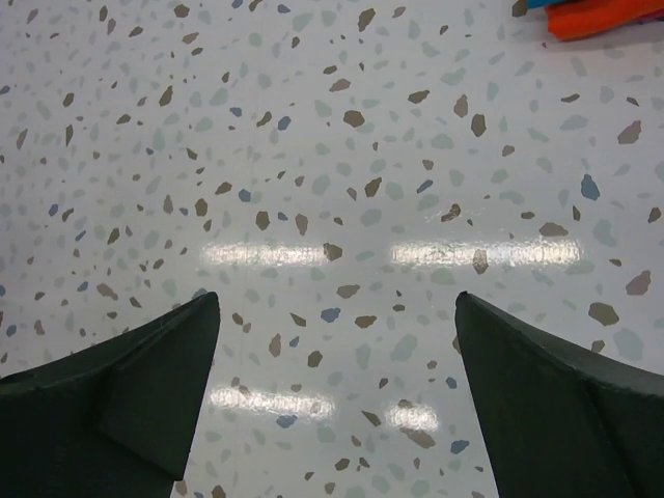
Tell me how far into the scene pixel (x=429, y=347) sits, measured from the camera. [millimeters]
339
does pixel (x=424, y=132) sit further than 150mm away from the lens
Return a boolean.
True
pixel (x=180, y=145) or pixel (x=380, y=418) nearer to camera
pixel (x=380, y=418)
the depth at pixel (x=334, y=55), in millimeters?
397
